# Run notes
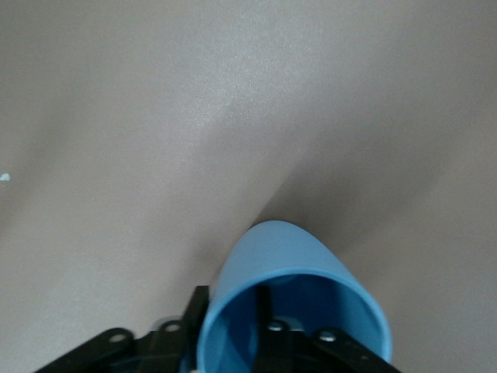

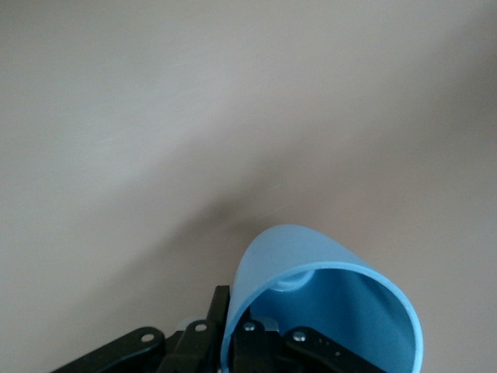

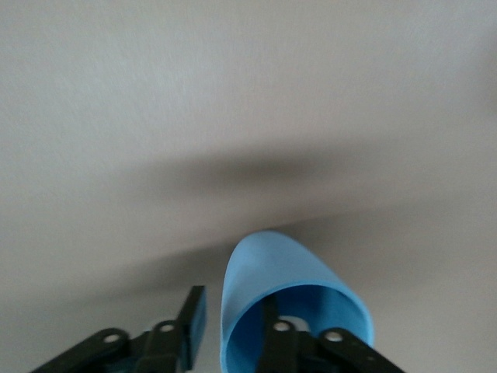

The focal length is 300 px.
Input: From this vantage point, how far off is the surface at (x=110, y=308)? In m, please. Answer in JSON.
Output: {"estimate_m": 0.246}
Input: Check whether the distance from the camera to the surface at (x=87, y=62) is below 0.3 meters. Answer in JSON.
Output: {"estimate": true}
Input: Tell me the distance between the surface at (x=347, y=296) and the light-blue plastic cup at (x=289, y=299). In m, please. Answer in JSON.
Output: {"estimate_m": 0.078}
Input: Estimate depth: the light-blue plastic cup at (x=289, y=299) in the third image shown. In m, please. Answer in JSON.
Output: {"estimate_m": 0.239}
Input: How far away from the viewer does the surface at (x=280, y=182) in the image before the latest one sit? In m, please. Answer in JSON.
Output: {"estimate_m": 0.329}
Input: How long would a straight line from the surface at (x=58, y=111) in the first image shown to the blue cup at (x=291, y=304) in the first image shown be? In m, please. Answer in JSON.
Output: {"estimate_m": 0.214}
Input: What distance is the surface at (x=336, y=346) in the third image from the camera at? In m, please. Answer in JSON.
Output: {"estimate_m": 0.103}
